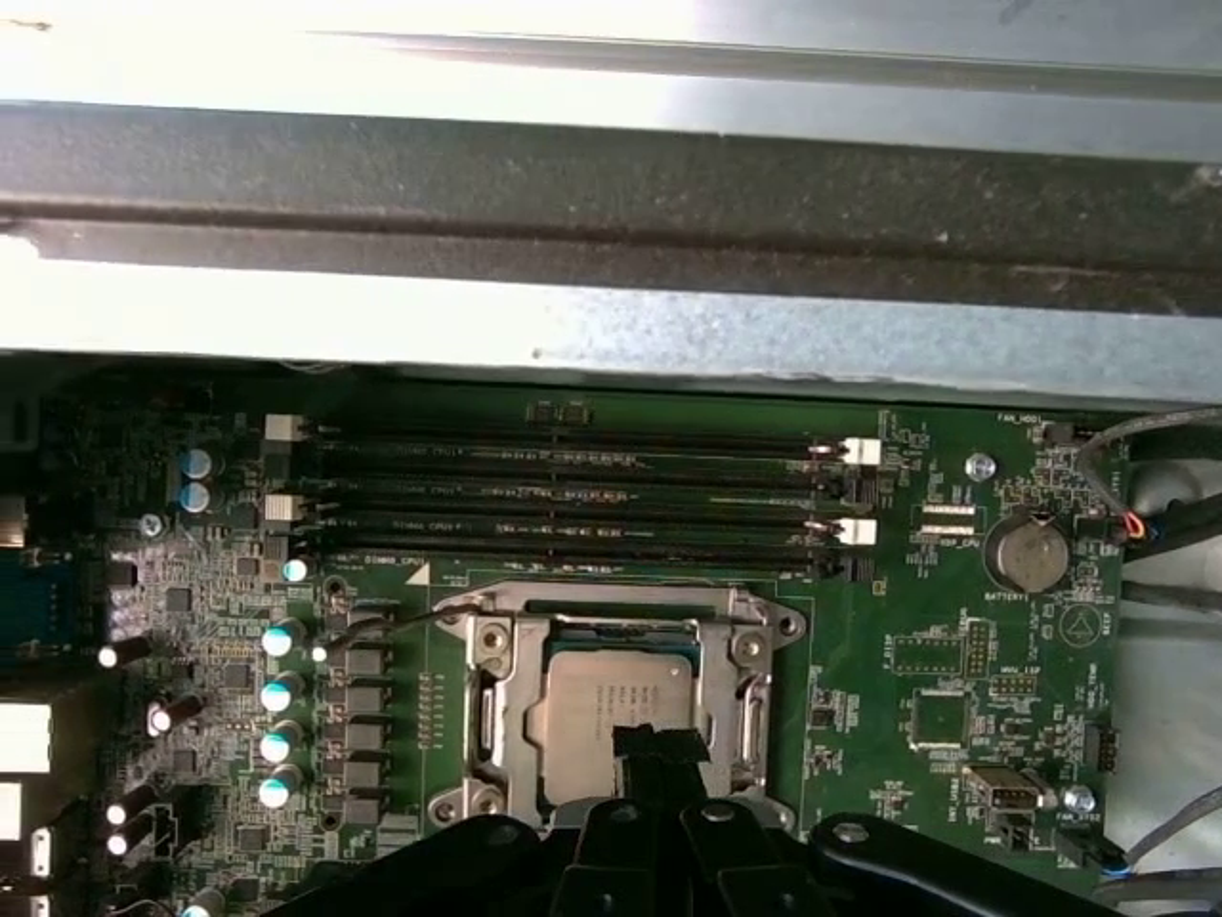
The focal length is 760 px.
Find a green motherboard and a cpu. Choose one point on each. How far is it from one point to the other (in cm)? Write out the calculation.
Green motherboard: at (917, 660), depth ≈ 21.3 cm
Cpu: at (615, 698), depth ≈ 20.2 cm
Gap across the image ≈ 8.6 cm
Depth gap = 21.3 − 20.2 = 1.1 cm
Distance = √(gap across the image² + depth gap²) = √(8.6² + 1.1²) = 8.7 cm
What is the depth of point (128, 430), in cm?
20.4
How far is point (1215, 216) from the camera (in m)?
0.059
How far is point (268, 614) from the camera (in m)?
0.207
